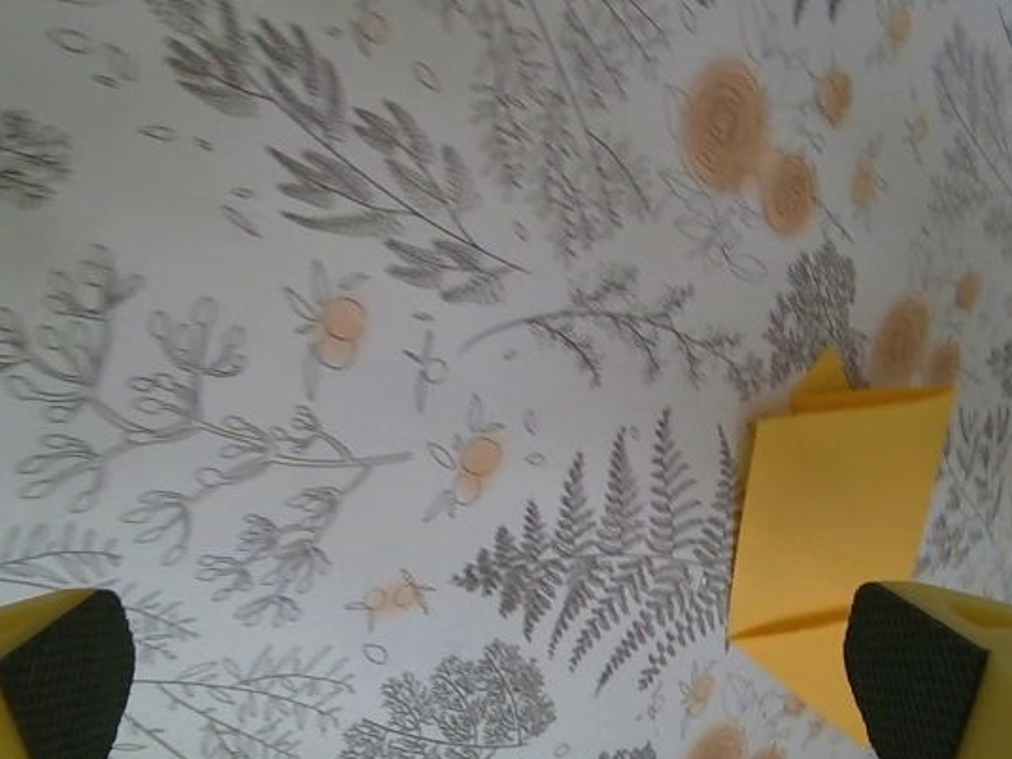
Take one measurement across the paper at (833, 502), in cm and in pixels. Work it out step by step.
Actual size ≈ 13.1 cm
Opposite edges: (786, 683), (862, 391)
Apparent size = √((862 - 786)² + (683 - 391)²) = 302 px
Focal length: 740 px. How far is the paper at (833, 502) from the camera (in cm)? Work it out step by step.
Distance from the camera = focal length · actual size / apparent size = 740 · 13.1 / 302 = 32.1 cm
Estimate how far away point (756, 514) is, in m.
0.279
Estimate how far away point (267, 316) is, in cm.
16.8
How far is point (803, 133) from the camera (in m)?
0.253
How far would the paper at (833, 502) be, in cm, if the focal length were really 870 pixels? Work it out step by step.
Distance from the camera = focal length · actual size / apparent size = 870 · 13.1 / 302 = 37.7 cm
